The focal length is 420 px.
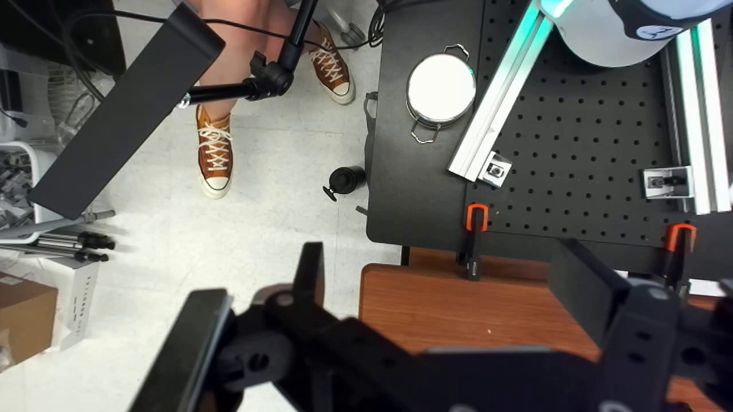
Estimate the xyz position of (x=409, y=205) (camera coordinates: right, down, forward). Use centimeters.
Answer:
(6.5, -0.3, 64.1)

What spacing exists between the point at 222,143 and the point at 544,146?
82.2cm

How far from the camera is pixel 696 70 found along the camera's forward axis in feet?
1.740

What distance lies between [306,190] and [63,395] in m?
1.369

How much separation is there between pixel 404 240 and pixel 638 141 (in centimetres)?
35.2

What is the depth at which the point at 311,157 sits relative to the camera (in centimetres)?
149.3

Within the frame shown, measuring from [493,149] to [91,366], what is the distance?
6.119 ft

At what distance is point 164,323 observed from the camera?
1639 millimetres

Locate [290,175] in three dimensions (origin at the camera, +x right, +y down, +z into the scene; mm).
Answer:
(-273, -116, 1507)

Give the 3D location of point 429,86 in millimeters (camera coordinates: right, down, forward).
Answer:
(79, -151, 524)

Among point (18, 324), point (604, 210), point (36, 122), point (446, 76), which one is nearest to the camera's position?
point (446, 76)

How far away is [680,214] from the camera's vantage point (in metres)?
0.573

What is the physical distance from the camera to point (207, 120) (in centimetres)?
107.4

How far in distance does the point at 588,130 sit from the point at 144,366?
178.3cm

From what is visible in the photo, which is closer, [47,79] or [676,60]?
[676,60]

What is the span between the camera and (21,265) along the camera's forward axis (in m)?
1.545

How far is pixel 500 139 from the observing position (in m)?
0.598

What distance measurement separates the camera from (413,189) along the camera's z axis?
0.637 meters

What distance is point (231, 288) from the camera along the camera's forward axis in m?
1.580

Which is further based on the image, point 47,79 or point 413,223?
point 47,79

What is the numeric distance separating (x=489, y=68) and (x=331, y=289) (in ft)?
3.617

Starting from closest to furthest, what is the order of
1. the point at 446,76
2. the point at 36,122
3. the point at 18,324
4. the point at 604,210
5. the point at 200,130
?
the point at 446,76, the point at 604,210, the point at 200,130, the point at 18,324, the point at 36,122
